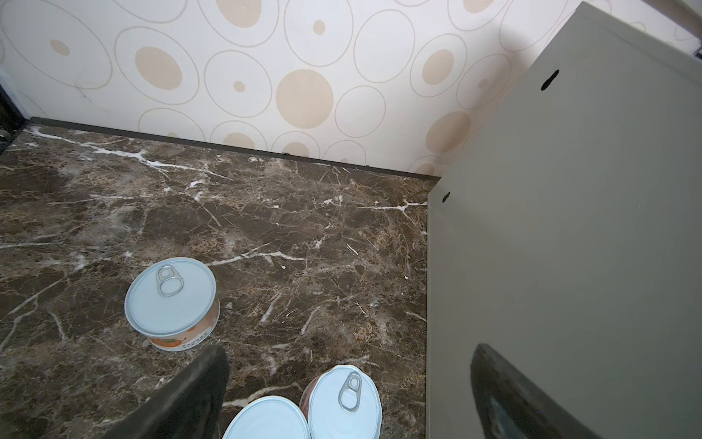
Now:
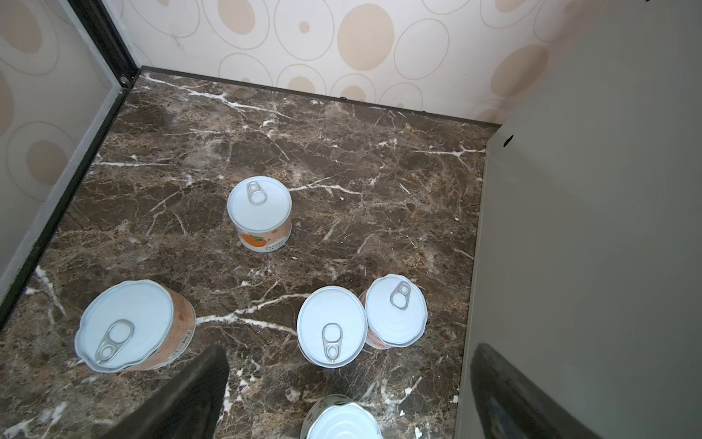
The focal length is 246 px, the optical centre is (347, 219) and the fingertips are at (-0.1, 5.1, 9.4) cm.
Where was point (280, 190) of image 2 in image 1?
[203, 272]
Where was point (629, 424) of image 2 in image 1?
out of view
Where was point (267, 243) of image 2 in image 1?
[184, 342]
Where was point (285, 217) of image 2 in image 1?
[206, 308]
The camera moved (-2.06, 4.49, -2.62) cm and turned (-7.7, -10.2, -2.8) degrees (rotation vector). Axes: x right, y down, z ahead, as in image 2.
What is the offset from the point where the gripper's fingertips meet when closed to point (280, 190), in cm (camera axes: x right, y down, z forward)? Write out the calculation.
Same point in image 1: (203, 272)
Lens distortion: small, but non-square pixels can throw off triangulation
Depth by eye ≈ 31.7 cm
Right of the camera ≈ -8.6 cm
Down from the camera ≈ -3.5 cm
Offset = (right, down, depth) − fingertips = (-8.6, -3.5, 31.7) − (-0.1, 5.1, 9.4) = (-8.5, -8.6, 22.3) cm
Between the fingers? no
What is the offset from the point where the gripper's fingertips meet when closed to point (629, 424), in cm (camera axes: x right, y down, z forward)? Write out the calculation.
Same point in image 1: out of view, so can't triangulate
Depth by eye ≈ 15.6 cm
Right of the camera ≈ 17.9 cm
Down from the camera ≈ 12.2 cm
Offset = (right, down, depth) − fingertips = (17.9, 12.2, 15.6) − (-0.1, 5.1, 9.4) = (18.0, 7.1, 6.2) cm
Between the fingers? no
